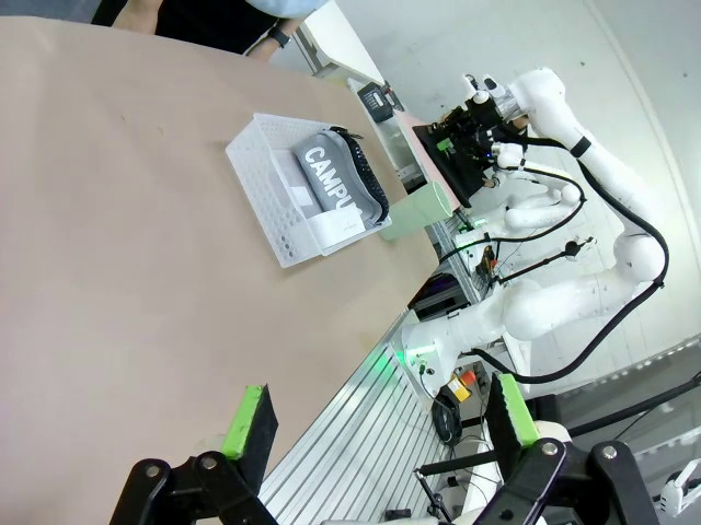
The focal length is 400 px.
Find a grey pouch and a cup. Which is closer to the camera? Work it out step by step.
Grey pouch: pixel (340, 174), depth ≈ 69.8 cm
Cup: pixel (422, 208), depth ≈ 80.1 cm
Compare the depths: 69.8 < 80.1
Closer to the camera: grey pouch
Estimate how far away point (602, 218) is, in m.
2.560
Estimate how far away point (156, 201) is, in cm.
39.9
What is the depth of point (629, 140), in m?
2.288
